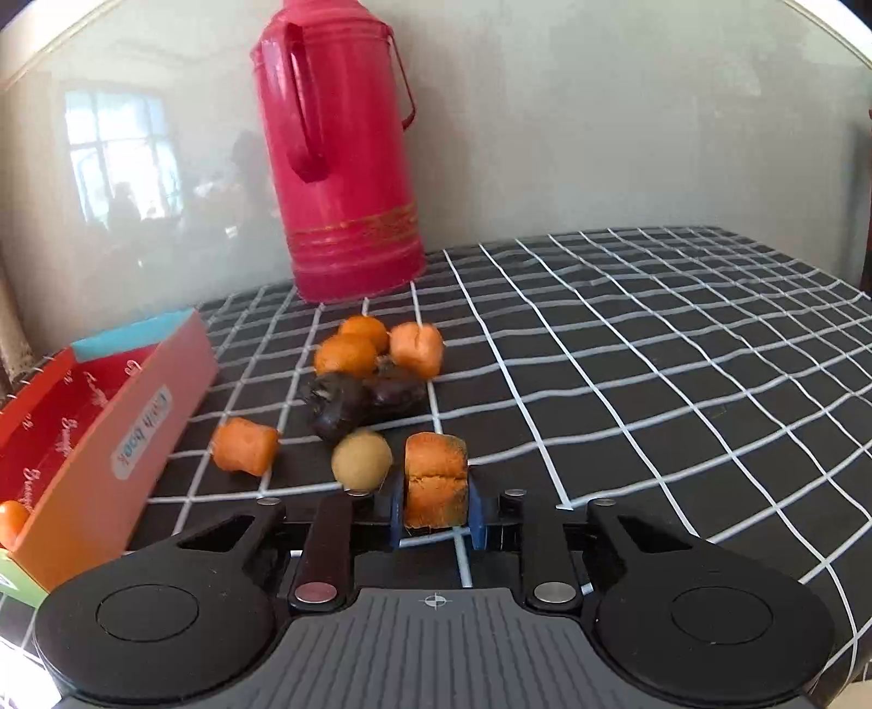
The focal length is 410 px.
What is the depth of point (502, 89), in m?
0.42
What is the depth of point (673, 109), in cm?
43.5
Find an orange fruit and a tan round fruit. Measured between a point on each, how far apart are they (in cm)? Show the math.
Orange fruit: pixel (345, 355), depth ≈ 23.6 cm
Tan round fruit: pixel (361, 460), depth ≈ 16.7 cm
Difference in the image plane ≈ 5.2 cm
Depth difference = 23.6 - 16.7 = 6.9 cm
Distance = √(difference in the image plane² + depth difference²) = √(5.2² + 6.9²) = 8.6 cm
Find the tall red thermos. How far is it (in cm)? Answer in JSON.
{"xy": [341, 148], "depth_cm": 31.7}
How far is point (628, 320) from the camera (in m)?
0.28
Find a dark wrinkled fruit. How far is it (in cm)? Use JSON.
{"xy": [355, 404], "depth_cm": 20.1}
